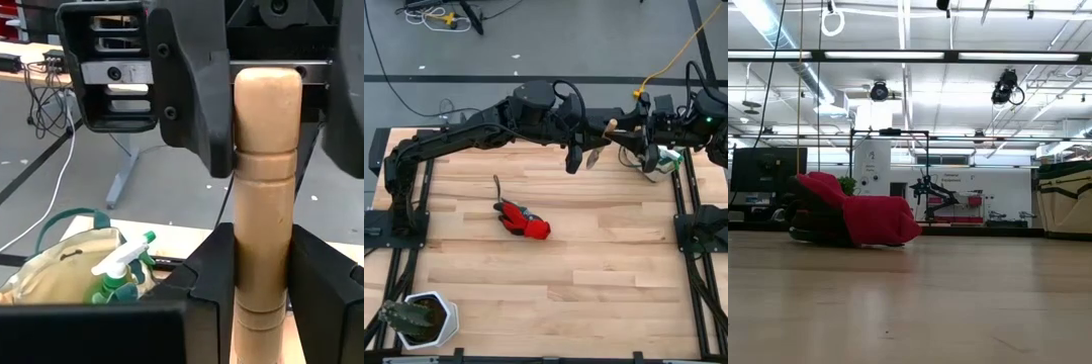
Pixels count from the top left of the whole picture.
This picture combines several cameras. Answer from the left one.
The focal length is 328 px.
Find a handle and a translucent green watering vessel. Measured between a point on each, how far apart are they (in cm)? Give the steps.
Handle: at (265, 192), depth ≈ 8.5 cm
Translucent green watering vessel: at (110, 282), depth ≈ 43.2 cm
Offset across the image ≈ 21.1 cm
Depth offset = 43.2 - 8.5 = 34.7 cm
Distance = √(offset across the image² + depth offset²) = √(21.1² + 34.7²) = 40.6 cm
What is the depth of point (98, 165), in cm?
250.1
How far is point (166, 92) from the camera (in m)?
0.135
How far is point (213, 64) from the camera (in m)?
0.103
